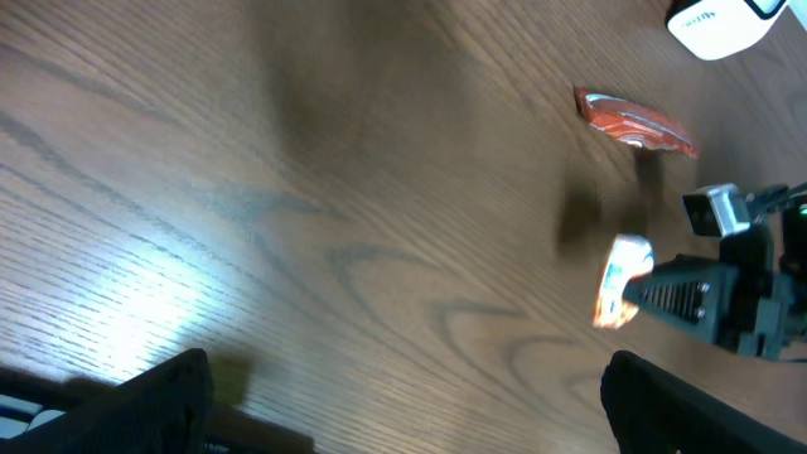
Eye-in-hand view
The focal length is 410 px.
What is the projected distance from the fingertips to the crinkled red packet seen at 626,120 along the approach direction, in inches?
Approx. 14.4 inches
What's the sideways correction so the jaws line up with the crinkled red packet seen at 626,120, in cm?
23.2 centimeters right
